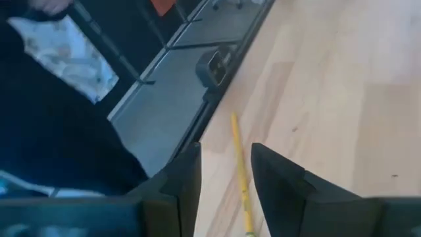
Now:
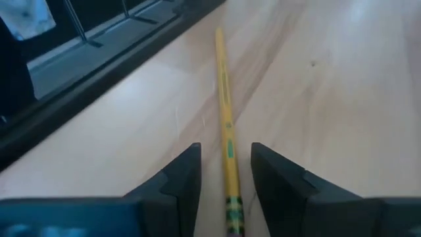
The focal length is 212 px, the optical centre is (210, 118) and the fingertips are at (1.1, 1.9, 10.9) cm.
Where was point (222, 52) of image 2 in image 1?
[237, 133]
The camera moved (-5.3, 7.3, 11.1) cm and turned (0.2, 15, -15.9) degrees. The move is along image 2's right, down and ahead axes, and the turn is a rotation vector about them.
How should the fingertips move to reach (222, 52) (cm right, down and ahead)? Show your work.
In image 1: (237, 133)
Lens distortion: small
Without the rotation = (237, 133) rotated by (-0.2, -15, 15.9) degrees = (177, 133)
Disparity in y = 133 - 52 = 81 px
Pixels from centre = 133 - 118 = 15 px
Depth = (focal length × move down - pixels from centre × move ahead) / disparity = (212 × 7.3 - 15 × 11.1) / 81 = (1547.6 - 166.5) / 81 = 1381.1 / 81 = 17.1 cm
Right of the camera = (x - centre x) × depth / focal length = (222 - 210) × 17.1 / 212 = 1.0 cm
Down from the camera = (y - centre y) × depth / focal length = (52 - 118) × 17.1 / 212 = -5.3 cm
From the fingertips = (right, down, depth) - fingertips = (1.0, -5.3, 17.1) - (1.1, 1.9, 10.9) = (-0.1, -7.2, 6.2) cm
Would the fingertips close on that exact spot? no
